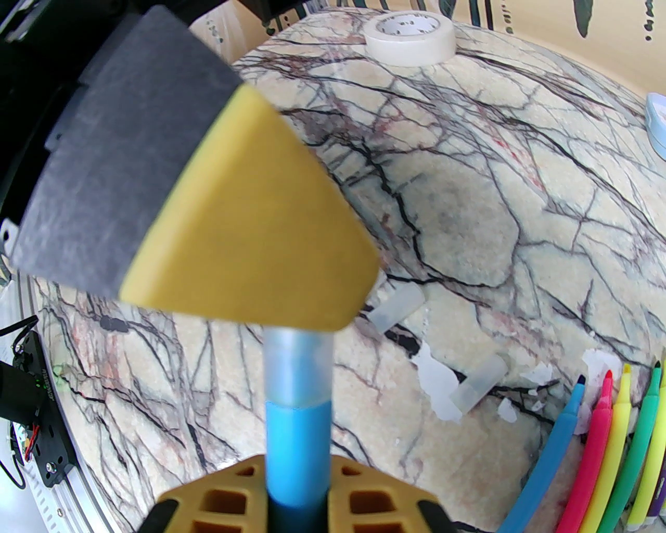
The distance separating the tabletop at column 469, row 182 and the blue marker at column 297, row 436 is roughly nine inches.
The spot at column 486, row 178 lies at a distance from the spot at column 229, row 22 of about twenty-one inches.
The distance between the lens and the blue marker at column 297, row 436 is three inches.
